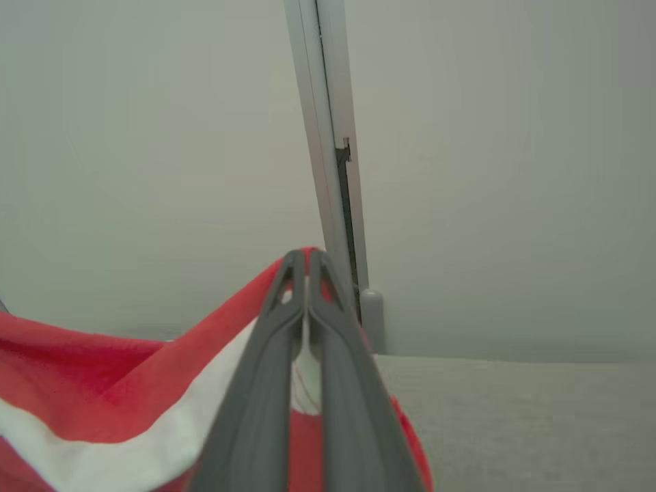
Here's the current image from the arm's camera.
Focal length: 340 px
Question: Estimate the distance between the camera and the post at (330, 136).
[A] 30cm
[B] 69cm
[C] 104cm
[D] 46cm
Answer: D

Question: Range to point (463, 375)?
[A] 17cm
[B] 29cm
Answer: B

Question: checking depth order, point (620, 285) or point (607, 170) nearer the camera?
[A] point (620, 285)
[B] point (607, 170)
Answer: B

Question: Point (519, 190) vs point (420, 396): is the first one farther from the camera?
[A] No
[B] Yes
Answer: B

